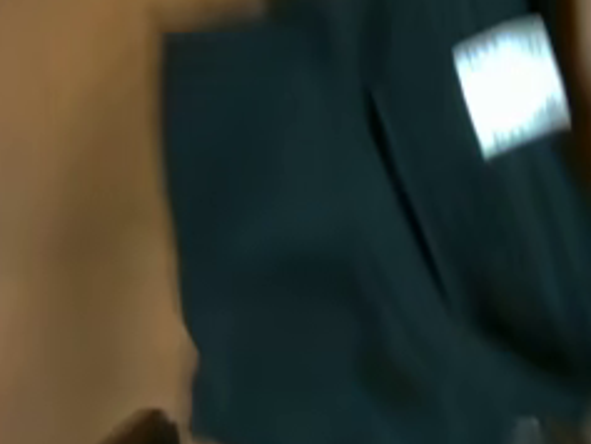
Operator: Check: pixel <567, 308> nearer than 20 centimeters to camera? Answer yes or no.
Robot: No
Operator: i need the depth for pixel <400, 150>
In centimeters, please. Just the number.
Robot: 29.2
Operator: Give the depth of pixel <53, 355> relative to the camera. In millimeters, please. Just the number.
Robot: 537
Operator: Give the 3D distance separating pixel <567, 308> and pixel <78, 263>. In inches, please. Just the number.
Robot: 12.9
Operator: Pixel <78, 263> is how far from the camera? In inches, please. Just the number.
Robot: 20.2
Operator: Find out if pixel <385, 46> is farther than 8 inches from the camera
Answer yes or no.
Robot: Yes
